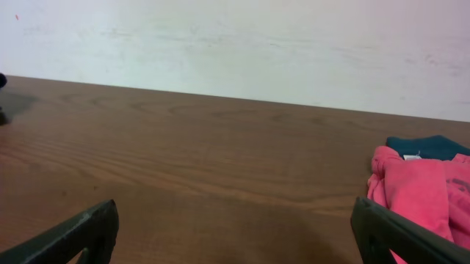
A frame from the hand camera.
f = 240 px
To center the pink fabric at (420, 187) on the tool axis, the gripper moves 0.220 m right and 0.105 m down.
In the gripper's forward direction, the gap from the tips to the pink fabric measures 0.155 m.
